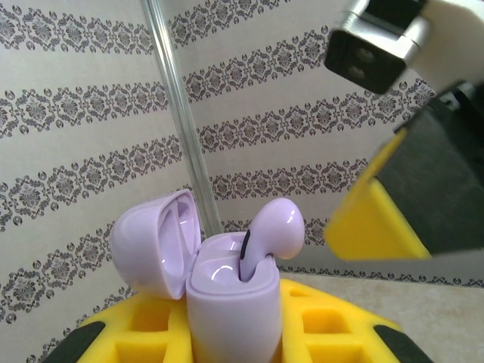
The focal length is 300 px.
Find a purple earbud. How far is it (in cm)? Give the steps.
Position in the image: (274, 234)
Opposite edges: (240, 251), (302, 218)
Size in the image = √((302 - 240)² + (251 - 218)²) = 70 px
Physical size ≈ 1.7 cm
Depth = focal length × physical size / size in the image = 300 × 1.7 / 70 = 7.3 cm
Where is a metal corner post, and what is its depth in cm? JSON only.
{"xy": [163, 48], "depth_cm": 72.9}
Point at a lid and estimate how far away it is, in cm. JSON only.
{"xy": [155, 237], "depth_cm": 6.0}
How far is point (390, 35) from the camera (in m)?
0.132
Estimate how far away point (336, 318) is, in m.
0.069
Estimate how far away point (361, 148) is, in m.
0.601
